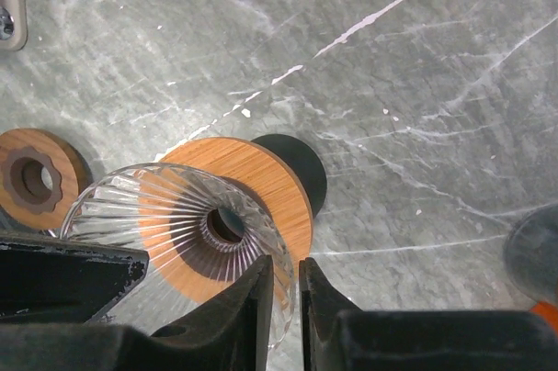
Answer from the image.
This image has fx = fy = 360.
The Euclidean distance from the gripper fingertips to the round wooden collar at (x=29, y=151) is 327 mm.
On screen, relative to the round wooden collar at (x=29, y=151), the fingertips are lower.
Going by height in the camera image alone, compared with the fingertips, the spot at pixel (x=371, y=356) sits lower.
